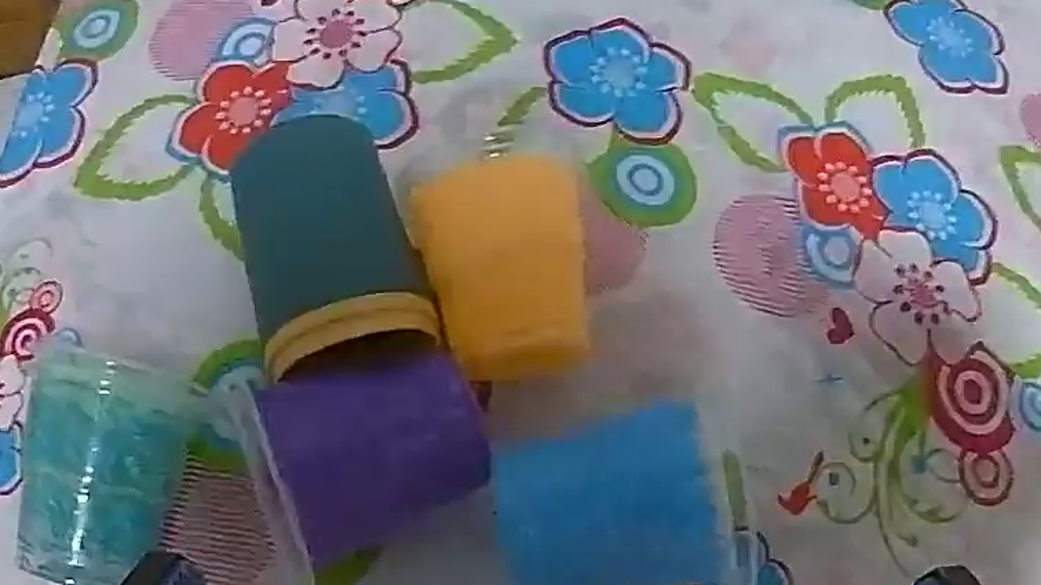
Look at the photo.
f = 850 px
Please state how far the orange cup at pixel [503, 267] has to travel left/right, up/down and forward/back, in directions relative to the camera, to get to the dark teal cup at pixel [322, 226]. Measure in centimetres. 6.9 to the left, 1.6 up and 0.2 forward
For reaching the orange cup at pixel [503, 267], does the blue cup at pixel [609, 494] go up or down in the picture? up
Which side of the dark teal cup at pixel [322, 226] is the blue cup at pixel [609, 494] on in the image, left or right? right
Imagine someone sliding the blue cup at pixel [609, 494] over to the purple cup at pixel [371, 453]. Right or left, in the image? left
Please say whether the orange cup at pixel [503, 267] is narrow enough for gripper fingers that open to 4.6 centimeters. No
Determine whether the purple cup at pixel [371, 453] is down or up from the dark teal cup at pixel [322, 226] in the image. down
